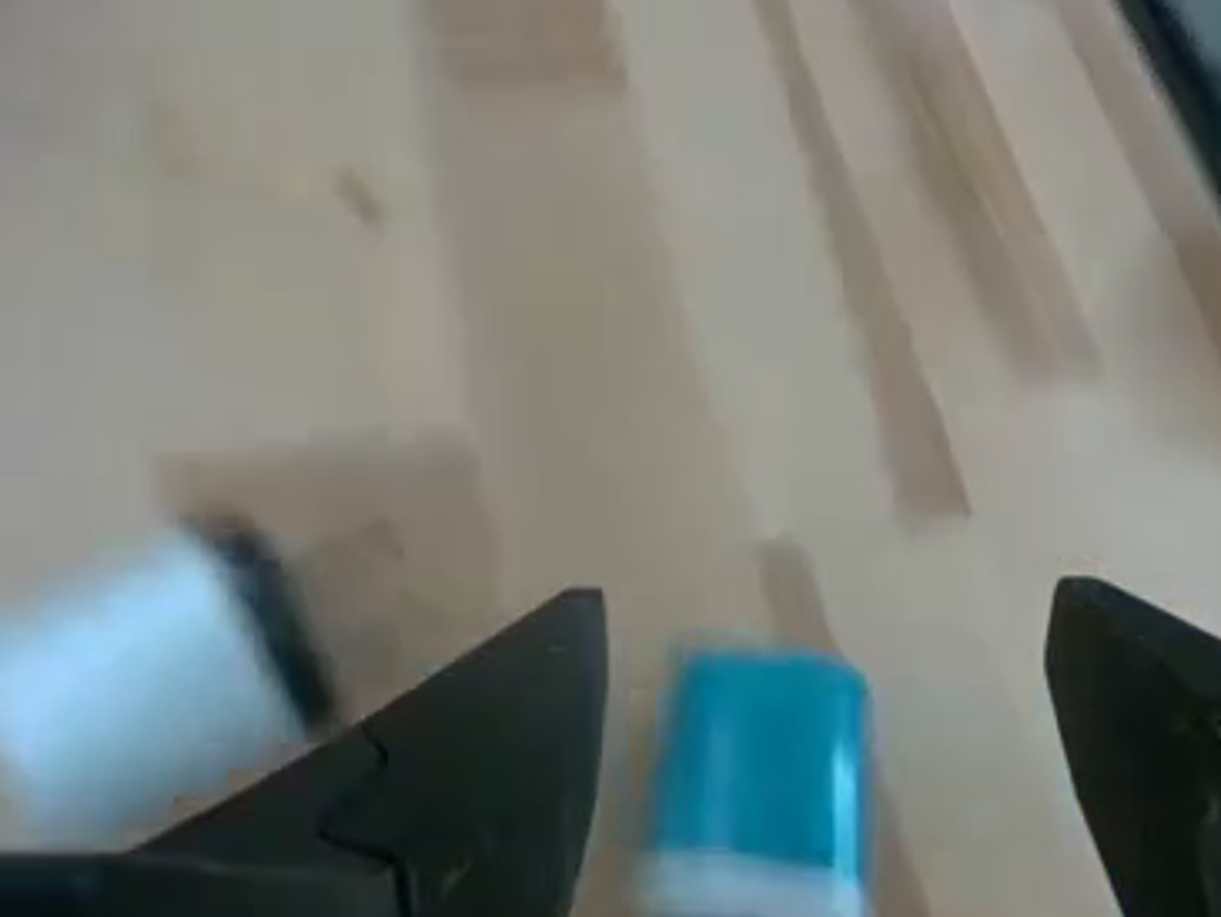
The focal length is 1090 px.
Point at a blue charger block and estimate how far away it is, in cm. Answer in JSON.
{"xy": [754, 871], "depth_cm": 13.1}
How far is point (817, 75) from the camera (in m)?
0.242
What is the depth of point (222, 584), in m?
0.128
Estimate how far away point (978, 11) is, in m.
0.268
